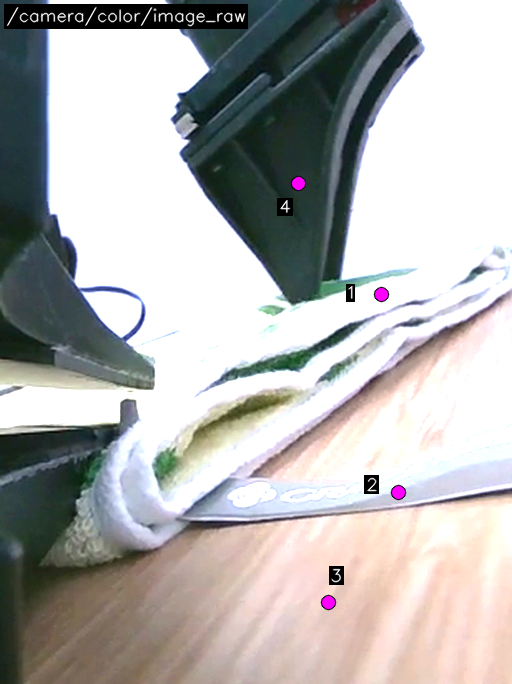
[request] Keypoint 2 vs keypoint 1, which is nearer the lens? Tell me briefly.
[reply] Closer: keypoint 2
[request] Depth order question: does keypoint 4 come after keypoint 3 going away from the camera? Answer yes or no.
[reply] Yes
